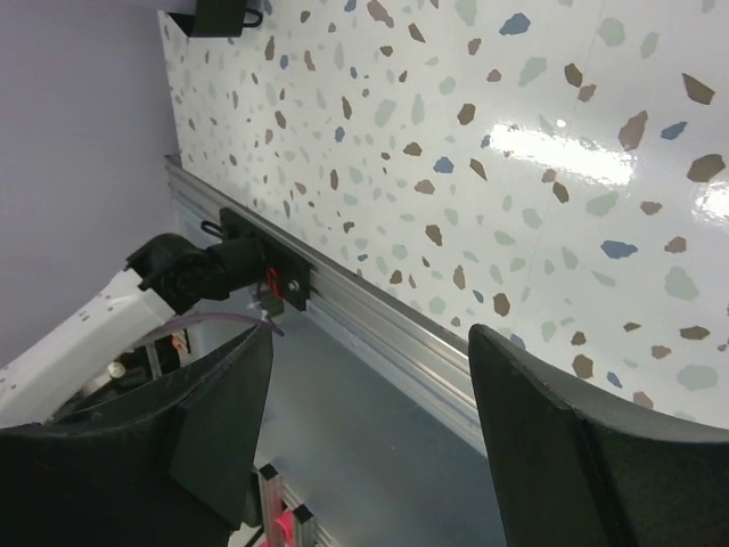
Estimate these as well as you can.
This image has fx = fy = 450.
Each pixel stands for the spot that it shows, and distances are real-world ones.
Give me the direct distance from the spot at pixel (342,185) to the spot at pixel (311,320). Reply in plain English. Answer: The segment joining the spot at pixel (342,185) and the spot at pixel (311,320) has a length of 7.6 inches.
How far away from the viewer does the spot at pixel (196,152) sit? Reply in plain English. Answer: The spot at pixel (196,152) has a depth from the camera of 25.6 inches.
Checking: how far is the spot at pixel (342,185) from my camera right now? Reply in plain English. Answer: The depth of the spot at pixel (342,185) is 17.0 inches.
